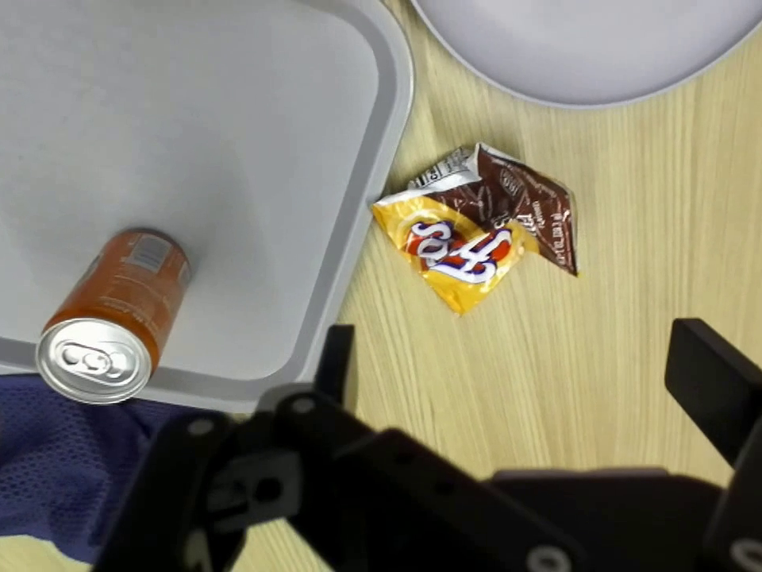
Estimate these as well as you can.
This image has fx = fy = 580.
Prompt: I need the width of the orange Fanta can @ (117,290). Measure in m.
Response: Just about 0.057 metres.

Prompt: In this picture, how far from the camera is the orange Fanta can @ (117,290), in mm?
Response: Its depth is about 303 millimetres.

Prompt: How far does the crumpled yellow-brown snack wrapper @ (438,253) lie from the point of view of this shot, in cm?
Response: 36.7 centimetres from the camera.

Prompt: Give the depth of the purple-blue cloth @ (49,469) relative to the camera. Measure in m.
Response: Approximately 0.392 metres.

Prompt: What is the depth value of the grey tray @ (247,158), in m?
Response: Estimated at 0.357 metres.

